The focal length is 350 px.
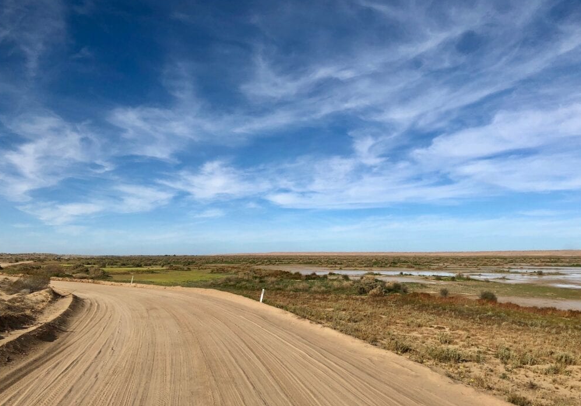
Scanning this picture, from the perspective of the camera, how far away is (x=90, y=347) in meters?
10.7

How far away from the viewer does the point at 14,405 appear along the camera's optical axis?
6236 mm

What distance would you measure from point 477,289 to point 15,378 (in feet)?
134

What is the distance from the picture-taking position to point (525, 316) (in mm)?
21391

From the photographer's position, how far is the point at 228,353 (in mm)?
10230

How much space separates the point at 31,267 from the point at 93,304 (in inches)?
1872

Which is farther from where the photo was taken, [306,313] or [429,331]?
[306,313]

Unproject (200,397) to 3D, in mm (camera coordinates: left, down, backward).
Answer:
(1754, 3818, -6901)

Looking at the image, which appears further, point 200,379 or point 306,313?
point 306,313

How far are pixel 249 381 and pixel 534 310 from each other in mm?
24446

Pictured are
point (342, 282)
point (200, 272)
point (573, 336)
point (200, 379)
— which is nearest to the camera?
point (200, 379)

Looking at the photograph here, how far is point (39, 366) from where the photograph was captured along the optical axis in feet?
28.1

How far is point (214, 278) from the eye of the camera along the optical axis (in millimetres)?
47899

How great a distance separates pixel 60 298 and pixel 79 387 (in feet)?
58.5

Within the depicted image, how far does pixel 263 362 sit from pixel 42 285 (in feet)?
80.7

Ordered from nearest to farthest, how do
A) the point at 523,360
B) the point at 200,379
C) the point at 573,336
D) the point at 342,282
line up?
the point at 200,379 → the point at 523,360 → the point at 573,336 → the point at 342,282

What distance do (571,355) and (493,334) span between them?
3.95 meters

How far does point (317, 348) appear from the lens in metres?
11.6

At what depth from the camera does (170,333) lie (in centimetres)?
1284

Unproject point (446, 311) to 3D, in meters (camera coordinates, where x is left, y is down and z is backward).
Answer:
(-9.97, 7.00, -22.57)

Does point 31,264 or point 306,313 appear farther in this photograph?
point 31,264

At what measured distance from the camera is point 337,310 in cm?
2170

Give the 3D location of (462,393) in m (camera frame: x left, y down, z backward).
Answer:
(-3.87, 4.29, -7.93)
